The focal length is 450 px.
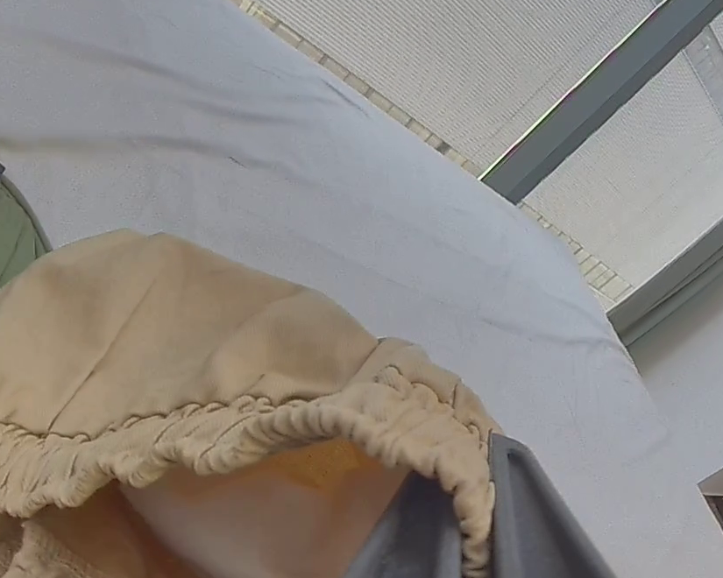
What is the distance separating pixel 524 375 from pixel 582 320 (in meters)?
0.524

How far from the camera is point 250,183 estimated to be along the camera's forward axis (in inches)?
23.80

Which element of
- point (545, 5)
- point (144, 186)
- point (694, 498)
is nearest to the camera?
point (144, 186)

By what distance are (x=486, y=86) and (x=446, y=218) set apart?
0.618 m

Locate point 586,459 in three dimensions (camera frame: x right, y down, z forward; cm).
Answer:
(36.4, 30.2, 69.7)

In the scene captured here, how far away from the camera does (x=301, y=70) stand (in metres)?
0.985

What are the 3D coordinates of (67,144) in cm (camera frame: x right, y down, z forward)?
(-30.7, -13.3, 42.5)

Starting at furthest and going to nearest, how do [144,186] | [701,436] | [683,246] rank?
[683,246]
[701,436]
[144,186]

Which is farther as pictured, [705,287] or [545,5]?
[705,287]

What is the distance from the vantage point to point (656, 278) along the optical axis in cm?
177.2

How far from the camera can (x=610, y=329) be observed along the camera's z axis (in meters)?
1.309

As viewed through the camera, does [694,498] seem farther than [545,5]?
No

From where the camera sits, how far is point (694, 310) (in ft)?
5.728

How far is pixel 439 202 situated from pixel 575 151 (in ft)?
2.359

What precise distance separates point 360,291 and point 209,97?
1.223ft

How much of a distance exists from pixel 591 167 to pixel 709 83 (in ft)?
1.849

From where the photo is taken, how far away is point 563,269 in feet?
4.544

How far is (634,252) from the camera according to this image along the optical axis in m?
1.794

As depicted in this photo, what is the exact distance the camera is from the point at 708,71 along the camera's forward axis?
1178mm

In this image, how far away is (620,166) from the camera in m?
1.460

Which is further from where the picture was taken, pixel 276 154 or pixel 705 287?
pixel 705 287

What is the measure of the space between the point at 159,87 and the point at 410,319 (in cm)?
48.0

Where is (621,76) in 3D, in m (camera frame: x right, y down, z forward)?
(0.817, -0.669, 1.183)
